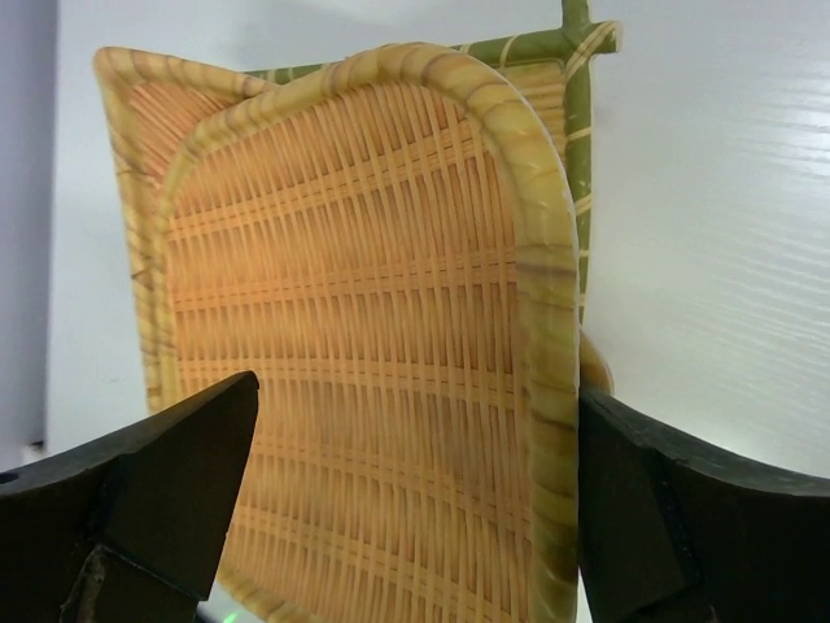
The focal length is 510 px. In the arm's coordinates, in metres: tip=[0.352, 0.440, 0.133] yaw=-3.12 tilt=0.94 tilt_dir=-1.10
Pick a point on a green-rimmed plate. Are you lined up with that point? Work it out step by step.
Green-rimmed plate: at (577, 117)
Going straight down, the gripper lands at: (420, 375)
Gap right in the image: about 0.042 m
Gap up in the image: about 0.079 m
Image right, in the arm's axes = (cos(yaw), sin(yaw)) = (cos(-3.12), sin(-3.12)) = (-1.000, -0.022)
Image up, in the arm's axes = (-sin(yaw), cos(yaw)) = (0.022, -1.000)
Move = gap right * image right + gap up * image up = 0.042 * (-1.000, -0.022) + 0.079 * (0.022, -1.000) = (-0.040, -0.080) m
Target = tip + move = (0.352, 0.440) + (-0.040, -0.080) = (0.312, 0.360) m
Distance to move = sqrt((-0.040)^2 + (-0.080)^2) = 0.089 m
Lined up (within 0.02 m)? 0.089 >= 0.02, so no
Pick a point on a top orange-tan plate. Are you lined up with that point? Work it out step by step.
Top orange-tan plate: at (365, 260)
Going straight down, the gripper lands at: (420, 375)
Gap right in the image: about -0.021 m
Gap up in the image: about 0.036 m
Image right, in the arm's axes = (cos(yaw), sin(yaw)) = (cos(-3.12), sin(-3.12)) = (-1.000, -0.022)
Image up, in the arm's axes = (-sin(yaw), cos(yaw)) = (0.022, -1.000)
Move = gap right * image right + gap up * image up = -0.021 * (-1.000, -0.022) + 0.036 * (0.022, -1.000) = (0.022, -0.036) m
Target = tip + move = (0.352, 0.440) + (0.022, -0.036) = (0.374, 0.404) m
Distance to move = sqrt(0.022^2 + (-0.036)^2) = 0.042 m
Lined up (within 0.02 m)? 0.042 >= 0.02, so no
